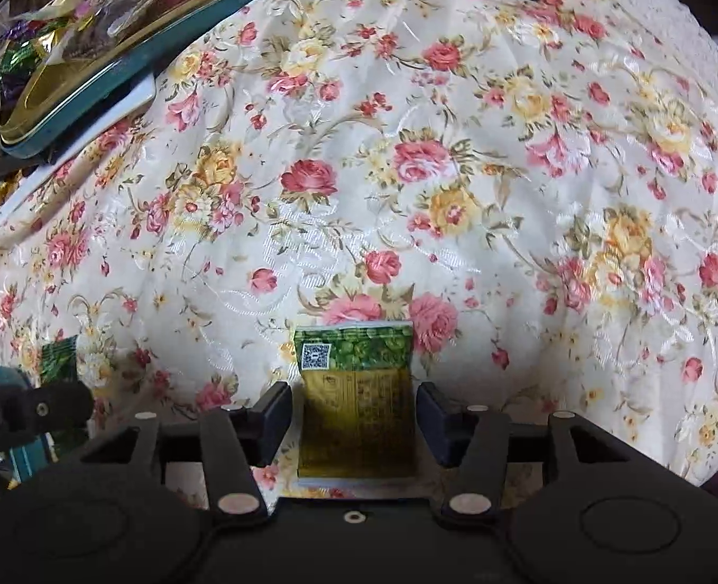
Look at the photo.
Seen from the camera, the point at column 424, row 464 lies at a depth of 5.9 in.
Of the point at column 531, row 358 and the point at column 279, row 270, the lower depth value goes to the point at column 531, row 358.
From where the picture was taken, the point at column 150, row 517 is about 1.9 in away.
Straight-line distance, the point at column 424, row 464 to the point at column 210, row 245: 5.8 in.
